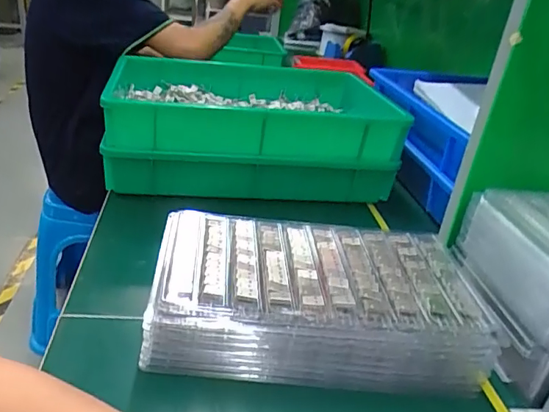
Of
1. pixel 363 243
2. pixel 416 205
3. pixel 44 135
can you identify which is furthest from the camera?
pixel 44 135

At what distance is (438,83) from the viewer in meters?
0.925

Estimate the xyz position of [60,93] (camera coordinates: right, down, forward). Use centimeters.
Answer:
(-50.7, -26.8, 113.8)

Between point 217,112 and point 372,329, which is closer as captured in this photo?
point 372,329

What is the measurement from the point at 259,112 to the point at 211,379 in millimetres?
355

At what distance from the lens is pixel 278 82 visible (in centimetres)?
93.6

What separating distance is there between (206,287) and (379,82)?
64.3cm

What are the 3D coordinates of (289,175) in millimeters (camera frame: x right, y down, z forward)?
(21, -44, 721)

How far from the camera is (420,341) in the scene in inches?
16.76

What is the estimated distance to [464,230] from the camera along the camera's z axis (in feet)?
1.805

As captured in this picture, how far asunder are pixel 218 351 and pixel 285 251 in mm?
122

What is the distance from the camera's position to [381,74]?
0.973 meters

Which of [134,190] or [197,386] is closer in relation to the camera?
[197,386]

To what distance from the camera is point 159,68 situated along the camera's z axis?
0.849m

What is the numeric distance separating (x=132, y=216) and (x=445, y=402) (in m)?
0.442

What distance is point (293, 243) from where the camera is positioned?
502 millimetres

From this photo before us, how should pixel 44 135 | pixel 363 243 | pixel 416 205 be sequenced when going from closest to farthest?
pixel 363 243 < pixel 416 205 < pixel 44 135

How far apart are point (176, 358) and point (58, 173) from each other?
997 millimetres

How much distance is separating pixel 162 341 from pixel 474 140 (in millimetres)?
391

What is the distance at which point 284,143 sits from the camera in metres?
0.687

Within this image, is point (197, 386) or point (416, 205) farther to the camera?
point (416, 205)

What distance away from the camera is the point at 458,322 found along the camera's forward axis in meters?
0.436

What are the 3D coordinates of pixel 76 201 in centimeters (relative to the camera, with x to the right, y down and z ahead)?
(-52.5, -1.3, 127.9)
